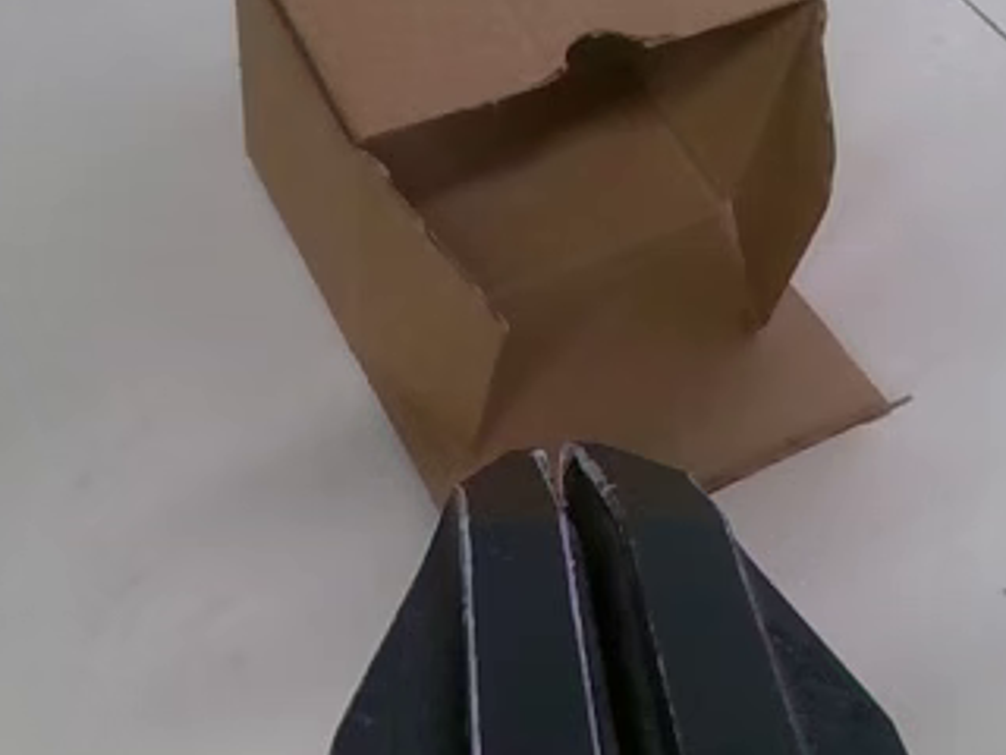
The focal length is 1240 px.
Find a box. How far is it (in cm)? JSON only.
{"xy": [536, 42], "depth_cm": 23.4}
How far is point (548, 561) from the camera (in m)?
0.07
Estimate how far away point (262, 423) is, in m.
0.26
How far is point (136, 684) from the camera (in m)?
0.23
